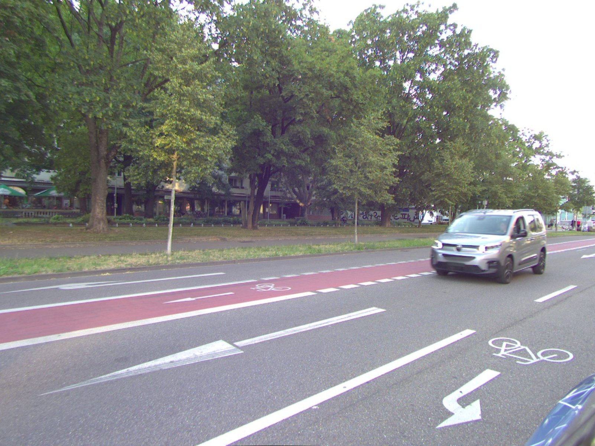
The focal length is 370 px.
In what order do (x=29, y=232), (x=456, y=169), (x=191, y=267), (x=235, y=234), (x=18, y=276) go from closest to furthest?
(x=18, y=276) < (x=191, y=267) < (x=29, y=232) < (x=235, y=234) < (x=456, y=169)

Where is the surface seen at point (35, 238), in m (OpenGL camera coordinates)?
(-10.18, -0.60, -13.71)

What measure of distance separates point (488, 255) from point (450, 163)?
1820cm

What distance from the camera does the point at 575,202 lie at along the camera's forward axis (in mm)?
45057

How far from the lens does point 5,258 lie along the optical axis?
10329mm

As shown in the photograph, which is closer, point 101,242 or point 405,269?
point 405,269

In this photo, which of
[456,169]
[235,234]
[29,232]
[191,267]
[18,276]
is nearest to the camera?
[18,276]

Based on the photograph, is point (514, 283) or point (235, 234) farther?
point (235, 234)

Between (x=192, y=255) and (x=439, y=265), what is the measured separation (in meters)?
7.96

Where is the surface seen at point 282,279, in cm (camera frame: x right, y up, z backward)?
(-38, -131, -894)

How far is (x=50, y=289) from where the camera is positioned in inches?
283

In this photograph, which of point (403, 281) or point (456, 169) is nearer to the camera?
point (403, 281)

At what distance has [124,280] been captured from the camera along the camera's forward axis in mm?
8447

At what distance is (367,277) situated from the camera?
31.4 ft

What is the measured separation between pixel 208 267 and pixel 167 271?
1.28 meters

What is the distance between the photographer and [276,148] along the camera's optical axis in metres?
17.8

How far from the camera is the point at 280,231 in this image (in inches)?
910

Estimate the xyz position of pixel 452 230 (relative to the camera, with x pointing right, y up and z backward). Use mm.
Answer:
(4296, -199, -10631)

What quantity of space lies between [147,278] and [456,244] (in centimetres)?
774

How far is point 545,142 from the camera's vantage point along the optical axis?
54885 mm

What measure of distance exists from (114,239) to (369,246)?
38.2 ft

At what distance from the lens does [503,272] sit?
30.0 feet

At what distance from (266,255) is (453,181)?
17957mm
